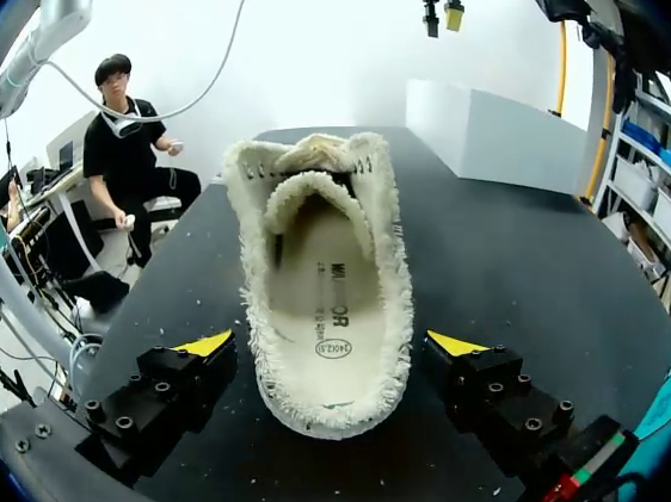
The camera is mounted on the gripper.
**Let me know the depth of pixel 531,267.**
187 mm.

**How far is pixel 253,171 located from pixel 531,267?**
248 mm.

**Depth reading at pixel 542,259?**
195 mm.

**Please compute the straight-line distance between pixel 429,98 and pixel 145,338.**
575 mm.

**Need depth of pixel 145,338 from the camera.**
138 mm.

